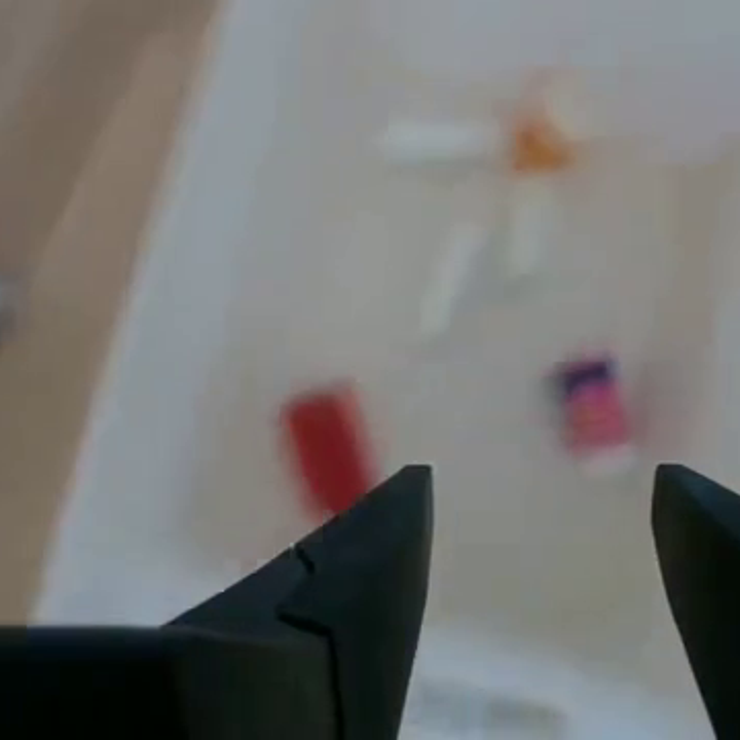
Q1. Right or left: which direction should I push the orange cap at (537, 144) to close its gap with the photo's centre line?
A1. left

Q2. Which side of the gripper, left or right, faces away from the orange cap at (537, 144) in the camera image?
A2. left

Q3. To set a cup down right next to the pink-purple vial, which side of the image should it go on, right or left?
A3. right

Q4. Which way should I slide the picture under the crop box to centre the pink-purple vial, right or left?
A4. left

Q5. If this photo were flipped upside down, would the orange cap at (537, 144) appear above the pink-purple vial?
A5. no

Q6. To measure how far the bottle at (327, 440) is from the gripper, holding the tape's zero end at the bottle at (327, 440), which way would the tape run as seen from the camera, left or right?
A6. right

